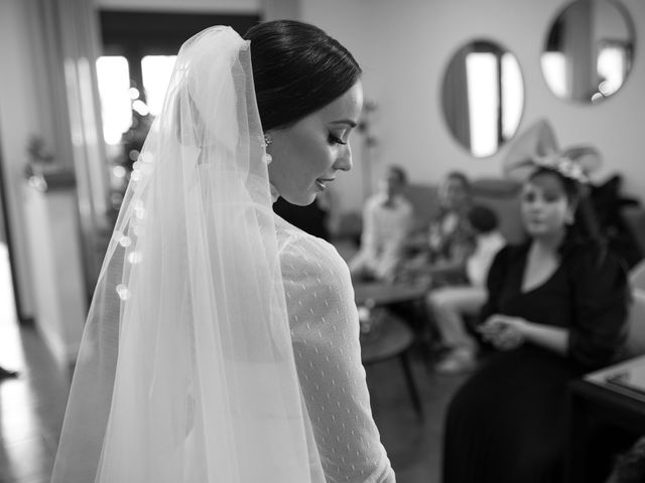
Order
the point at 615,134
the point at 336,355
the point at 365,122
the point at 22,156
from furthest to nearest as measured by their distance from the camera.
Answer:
the point at 365,122
the point at 22,156
the point at 615,134
the point at 336,355

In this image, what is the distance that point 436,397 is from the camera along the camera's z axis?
3.30 metres

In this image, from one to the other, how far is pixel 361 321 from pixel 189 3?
3937 millimetres

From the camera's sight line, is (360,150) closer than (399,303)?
No

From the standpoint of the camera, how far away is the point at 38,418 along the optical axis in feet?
10.6

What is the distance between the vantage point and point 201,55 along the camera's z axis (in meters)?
0.87

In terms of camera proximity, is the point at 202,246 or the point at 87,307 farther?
the point at 87,307

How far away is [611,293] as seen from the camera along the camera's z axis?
6.65ft

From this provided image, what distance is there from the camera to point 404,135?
614 centimetres

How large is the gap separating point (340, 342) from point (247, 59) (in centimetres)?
39

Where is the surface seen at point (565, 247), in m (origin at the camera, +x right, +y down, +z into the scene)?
(0.84, 0.02, 2.17)

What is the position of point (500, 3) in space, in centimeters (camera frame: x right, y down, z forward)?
(139, -186, 489)

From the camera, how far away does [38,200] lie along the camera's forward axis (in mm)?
4145

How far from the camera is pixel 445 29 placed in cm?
548

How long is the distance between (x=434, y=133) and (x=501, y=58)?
1.00 metres

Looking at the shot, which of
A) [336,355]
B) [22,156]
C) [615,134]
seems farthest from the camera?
[22,156]

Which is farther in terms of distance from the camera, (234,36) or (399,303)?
(399,303)

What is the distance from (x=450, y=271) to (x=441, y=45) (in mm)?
2487

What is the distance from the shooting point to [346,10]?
21.1ft

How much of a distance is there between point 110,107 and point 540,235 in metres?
4.30

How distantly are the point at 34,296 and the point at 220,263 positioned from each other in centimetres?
476

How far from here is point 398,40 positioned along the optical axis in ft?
20.0

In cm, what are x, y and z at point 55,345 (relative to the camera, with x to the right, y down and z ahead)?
(-181, 71, 425)
